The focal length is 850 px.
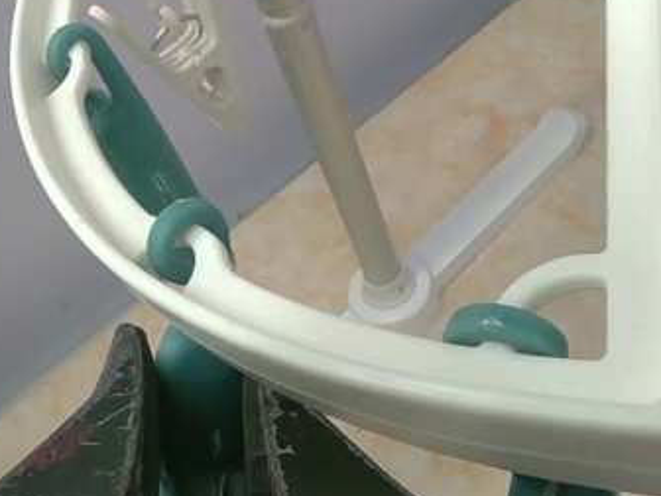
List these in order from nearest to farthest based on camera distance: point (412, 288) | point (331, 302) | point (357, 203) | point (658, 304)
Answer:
point (658, 304) → point (357, 203) → point (412, 288) → point (331, 302)

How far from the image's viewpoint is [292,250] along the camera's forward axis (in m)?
0.652

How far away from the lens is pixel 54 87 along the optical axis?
0.160 m

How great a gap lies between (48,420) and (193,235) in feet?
1.828

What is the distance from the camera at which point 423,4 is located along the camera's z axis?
29.46 inches

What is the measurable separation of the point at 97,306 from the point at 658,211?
0.659 meters

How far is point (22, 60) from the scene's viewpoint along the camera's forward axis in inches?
6.20

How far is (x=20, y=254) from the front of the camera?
2.100 ft

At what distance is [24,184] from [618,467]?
58.2cm

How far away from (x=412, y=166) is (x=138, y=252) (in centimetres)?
55.4

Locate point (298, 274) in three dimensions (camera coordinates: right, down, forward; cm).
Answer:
(-2.6, 1.9, 63.6)

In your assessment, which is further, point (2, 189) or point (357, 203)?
point (2, 189)

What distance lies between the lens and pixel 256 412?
4.12 inches

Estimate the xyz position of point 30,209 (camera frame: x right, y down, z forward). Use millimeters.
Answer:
(-228, -29, 624)

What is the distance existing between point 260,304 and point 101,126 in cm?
6.5

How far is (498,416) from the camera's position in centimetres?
9.1

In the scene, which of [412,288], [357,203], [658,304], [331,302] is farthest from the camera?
[331,302]

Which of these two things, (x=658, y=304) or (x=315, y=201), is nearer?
(x=658, y=304)

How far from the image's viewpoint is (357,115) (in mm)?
756

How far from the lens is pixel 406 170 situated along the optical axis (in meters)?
0.665

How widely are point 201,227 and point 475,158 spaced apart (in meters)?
0.551

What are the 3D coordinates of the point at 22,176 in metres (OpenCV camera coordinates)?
(-0.228, -0.053, 0.607)
